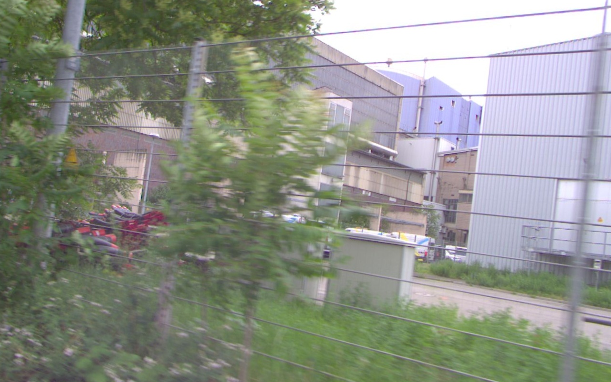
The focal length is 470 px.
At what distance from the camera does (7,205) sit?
3.71 m

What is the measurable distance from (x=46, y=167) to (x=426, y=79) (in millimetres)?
3121

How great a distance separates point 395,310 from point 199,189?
4155mm

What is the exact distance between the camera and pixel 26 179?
13.3 ft

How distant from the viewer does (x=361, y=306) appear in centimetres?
685

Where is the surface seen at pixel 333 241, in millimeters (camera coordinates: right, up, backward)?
(142, -258, -2492)

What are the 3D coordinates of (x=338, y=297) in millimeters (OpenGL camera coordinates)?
(485, -1543, -7088)

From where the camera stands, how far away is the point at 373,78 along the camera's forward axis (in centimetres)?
291

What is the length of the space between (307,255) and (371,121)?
2.79ft

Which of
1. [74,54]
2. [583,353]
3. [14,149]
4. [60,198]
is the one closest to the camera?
[60,198]

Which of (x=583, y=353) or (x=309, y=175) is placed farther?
(x=583, y=353)

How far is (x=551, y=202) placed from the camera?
82.5ft

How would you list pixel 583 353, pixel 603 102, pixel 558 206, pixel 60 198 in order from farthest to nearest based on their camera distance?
pixel 558 206
pixel 583 353
pixel 60 198
pixel 603 102

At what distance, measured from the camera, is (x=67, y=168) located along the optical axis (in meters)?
3.89

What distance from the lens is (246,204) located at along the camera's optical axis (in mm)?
2597

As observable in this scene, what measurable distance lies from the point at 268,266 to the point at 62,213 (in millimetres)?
2301

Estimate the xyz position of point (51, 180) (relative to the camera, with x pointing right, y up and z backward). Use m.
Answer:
(-2.17, 0.09, -3.87)

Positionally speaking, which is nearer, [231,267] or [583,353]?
[231,267]

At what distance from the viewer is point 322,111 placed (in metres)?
2.58

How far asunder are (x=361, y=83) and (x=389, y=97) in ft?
0.94

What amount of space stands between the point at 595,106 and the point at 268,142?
1544 millimetres

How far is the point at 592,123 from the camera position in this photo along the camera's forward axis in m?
2.35

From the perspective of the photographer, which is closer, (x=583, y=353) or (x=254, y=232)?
(x=254, y=232)
